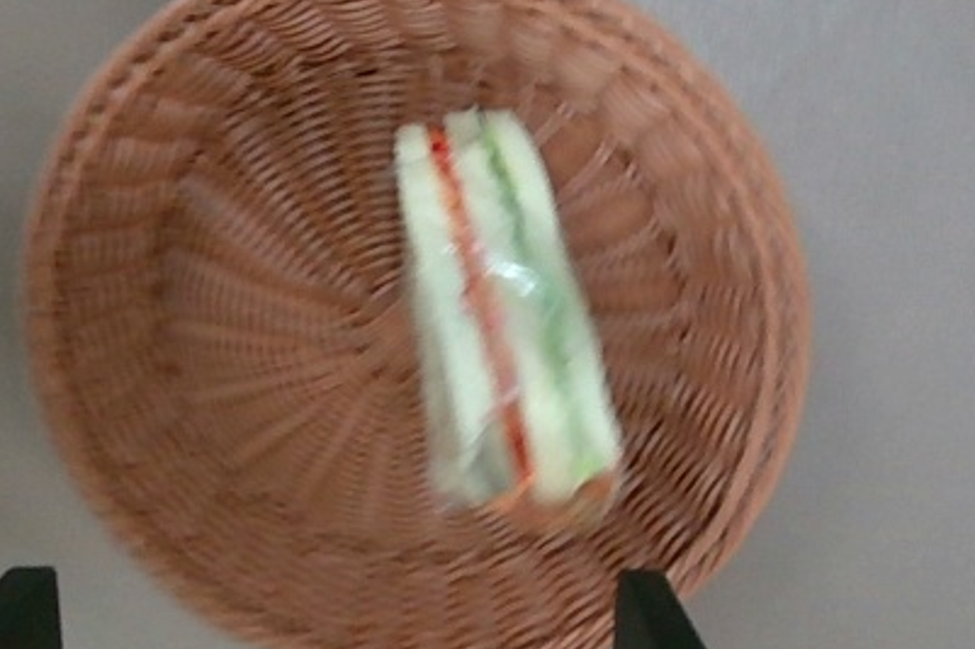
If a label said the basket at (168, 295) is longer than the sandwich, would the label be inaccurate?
no

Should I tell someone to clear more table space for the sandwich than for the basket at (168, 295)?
no

